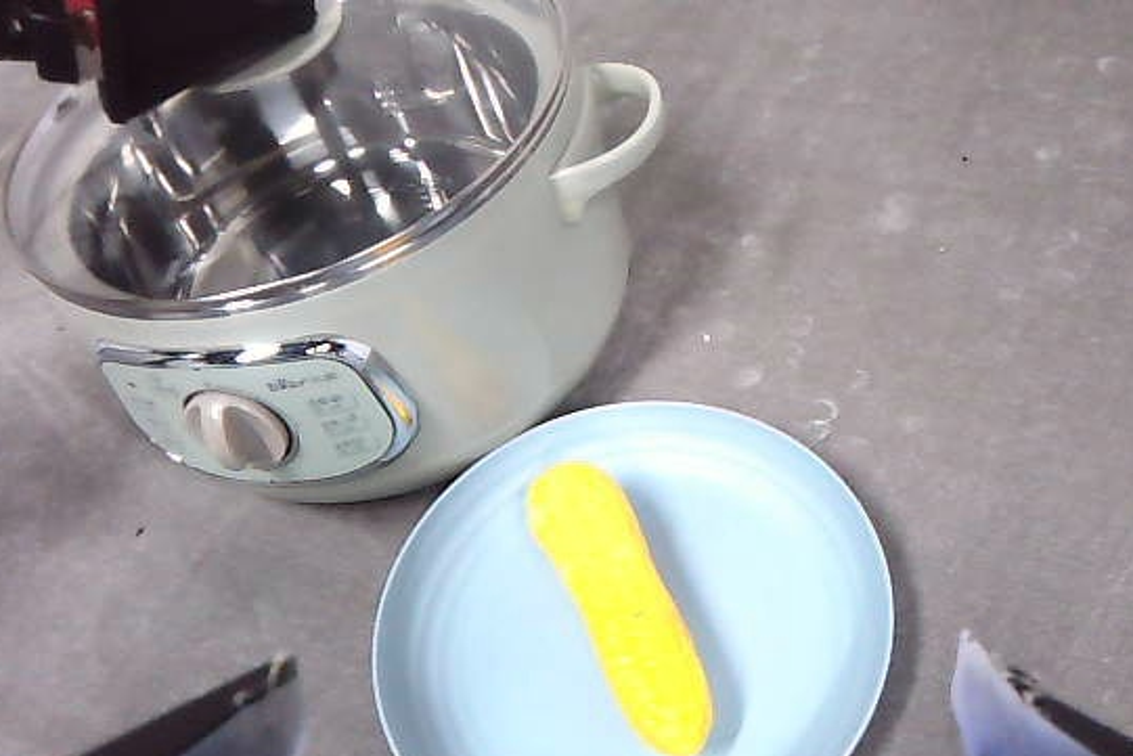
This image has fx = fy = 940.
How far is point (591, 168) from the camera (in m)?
0.360
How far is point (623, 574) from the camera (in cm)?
35.3
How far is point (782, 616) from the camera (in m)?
0.369
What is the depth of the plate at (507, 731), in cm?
35.7
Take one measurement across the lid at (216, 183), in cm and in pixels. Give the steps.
Real span ≈ 22.9 cm
Opposite edges: (24, 253), (563, 58)
Apparent span = √((563 - 24)² + (253 - 58)²) = 573 px
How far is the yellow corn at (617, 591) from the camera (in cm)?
37.6
